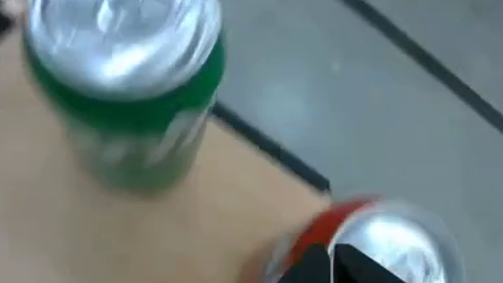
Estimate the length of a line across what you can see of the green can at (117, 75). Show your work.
True size ~ 5.9 cm
Edges: (32, 75), (221, 75)
Size in pixels = 221 - 32 = 189 px
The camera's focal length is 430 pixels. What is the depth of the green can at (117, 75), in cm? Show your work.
Depth = focal length * true size / size in pixels = 430 * 5.9 / 189 = 13.4 cm
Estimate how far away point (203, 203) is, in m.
0.25
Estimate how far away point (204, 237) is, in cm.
24.8
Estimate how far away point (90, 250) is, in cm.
22.8
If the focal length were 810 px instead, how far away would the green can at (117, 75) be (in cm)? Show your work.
Depth = focal length * true size / size in pixels = 810 * 5.9 / 189 = 25.3 cm
